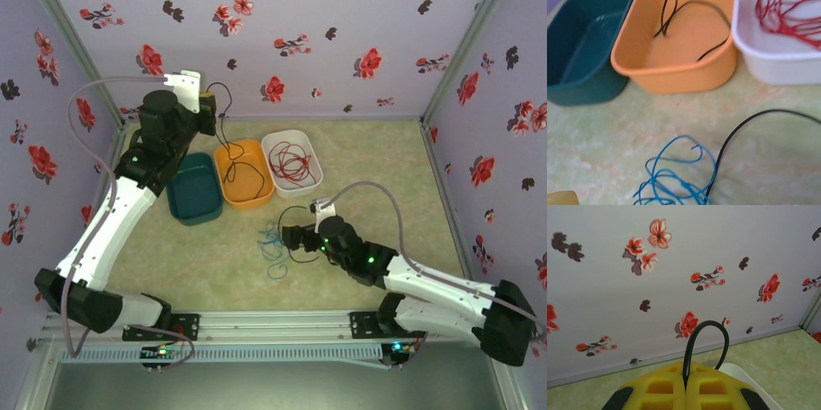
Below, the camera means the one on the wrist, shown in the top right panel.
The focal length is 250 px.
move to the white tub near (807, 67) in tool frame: 10.7 centimetres to the right; 0.6 centimetres up; 16.1 centimetres forward
